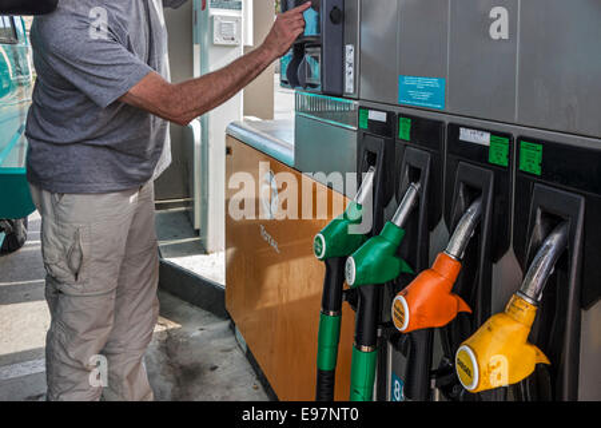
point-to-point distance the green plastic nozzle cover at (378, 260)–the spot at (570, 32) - 0.67 metres
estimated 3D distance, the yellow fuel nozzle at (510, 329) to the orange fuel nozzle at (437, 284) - 0.22 metres
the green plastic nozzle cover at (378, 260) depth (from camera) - 2.20 metres
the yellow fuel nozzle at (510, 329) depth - 1.81 metres
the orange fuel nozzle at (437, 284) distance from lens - 1.99 metres
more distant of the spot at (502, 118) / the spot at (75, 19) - the spot at (75, 19)
